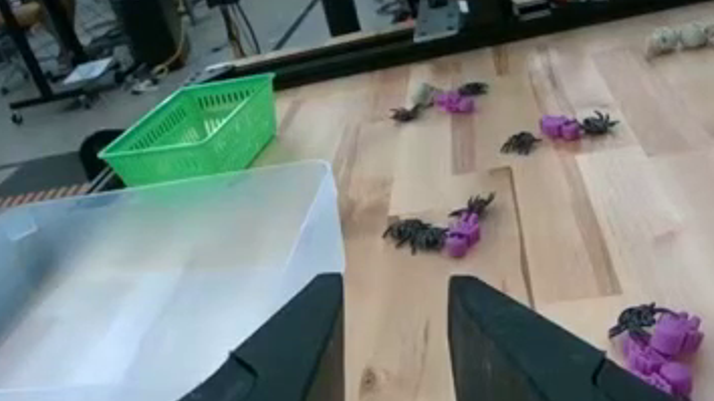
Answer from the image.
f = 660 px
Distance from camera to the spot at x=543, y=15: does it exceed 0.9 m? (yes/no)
no
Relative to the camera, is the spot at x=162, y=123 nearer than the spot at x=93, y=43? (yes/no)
yes
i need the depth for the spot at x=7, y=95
approximately 4.87 m
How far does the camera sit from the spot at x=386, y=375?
approximately 0.32 m
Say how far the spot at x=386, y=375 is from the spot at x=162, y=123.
approximately 0.40 m
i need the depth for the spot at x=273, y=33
approximately 3.90 m
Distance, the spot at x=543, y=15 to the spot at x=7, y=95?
approximately 5.11 m
